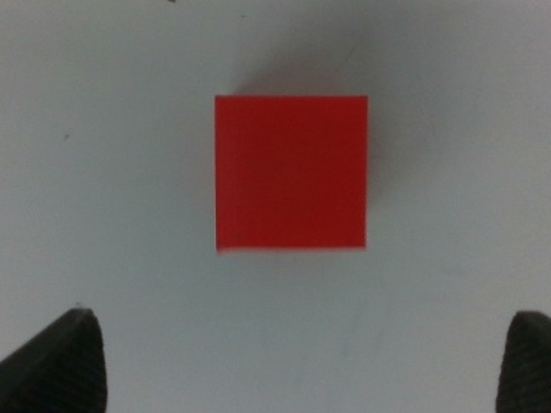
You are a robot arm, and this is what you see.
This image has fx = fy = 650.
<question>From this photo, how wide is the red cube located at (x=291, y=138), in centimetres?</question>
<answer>4.8 cm</answer>
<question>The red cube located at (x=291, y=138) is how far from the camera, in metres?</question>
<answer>0.205 m</answer>
